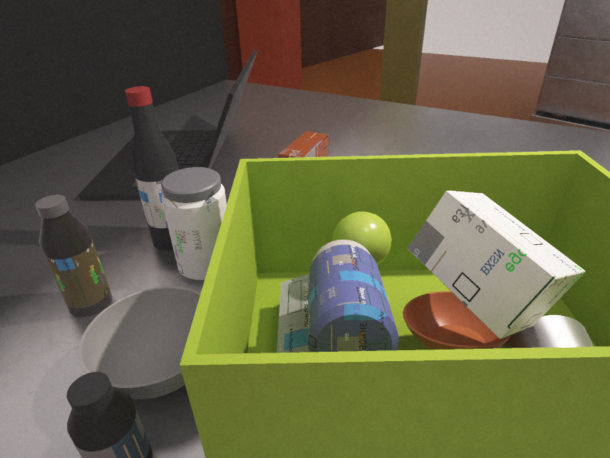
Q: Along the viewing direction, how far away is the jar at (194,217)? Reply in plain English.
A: The depth is 52.9 cm.
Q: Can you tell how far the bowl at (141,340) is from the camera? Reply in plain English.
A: About 49.0 cm from the camera.
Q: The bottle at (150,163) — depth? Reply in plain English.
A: Approximately 57.5 cm.
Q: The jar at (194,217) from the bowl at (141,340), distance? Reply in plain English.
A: Around 15.5 cm, point to point.
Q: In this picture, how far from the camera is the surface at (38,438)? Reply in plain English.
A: Its depth is about 40.4 cm.
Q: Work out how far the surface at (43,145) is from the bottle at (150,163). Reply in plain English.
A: Approximately 58.9 cm.
